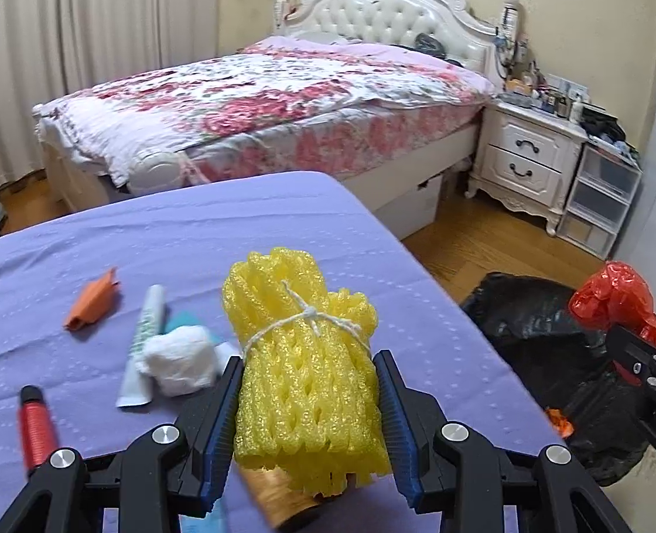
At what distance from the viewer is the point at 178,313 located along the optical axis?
242 millimetres

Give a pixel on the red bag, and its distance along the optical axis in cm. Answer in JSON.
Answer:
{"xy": [612, 299], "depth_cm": 14.7}

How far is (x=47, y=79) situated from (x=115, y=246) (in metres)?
2.66

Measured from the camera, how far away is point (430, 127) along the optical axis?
3.993ft

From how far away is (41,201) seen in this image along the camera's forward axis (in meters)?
1.79

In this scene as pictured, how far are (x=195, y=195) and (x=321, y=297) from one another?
0.33 m

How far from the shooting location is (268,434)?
8.0cm

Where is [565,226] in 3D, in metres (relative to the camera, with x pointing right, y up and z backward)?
(1.228, 0.210, -1.556)

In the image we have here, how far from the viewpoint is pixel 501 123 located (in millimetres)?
1516

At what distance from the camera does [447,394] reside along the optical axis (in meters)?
0.20

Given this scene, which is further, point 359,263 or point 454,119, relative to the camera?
point 454,119

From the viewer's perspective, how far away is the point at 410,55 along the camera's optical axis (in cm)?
159.9

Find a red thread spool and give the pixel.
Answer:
[38,428]

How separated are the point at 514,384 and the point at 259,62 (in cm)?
190.8

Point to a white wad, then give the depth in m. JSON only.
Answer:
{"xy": [181, 358], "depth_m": 0.173}

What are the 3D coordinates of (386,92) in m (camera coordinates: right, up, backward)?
(0.184, 0.535, -1.006)

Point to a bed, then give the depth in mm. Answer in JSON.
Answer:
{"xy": [258, 118], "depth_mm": 691}

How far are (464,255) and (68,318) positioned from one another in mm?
1427

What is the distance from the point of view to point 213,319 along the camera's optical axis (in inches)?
9.44

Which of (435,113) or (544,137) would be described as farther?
(544,137)

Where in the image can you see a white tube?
(143, 346)

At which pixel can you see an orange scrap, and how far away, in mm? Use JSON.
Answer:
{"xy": [94, 299], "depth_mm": 226}

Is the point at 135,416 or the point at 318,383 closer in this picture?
the point at 318,383
